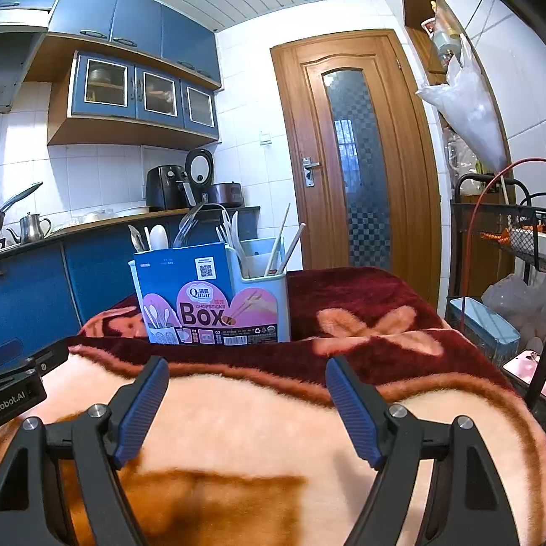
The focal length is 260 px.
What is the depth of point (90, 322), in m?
0.420
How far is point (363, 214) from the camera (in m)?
1.315
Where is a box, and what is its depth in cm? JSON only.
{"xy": [192, 292], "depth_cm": 27.9}
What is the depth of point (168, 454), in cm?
14.4
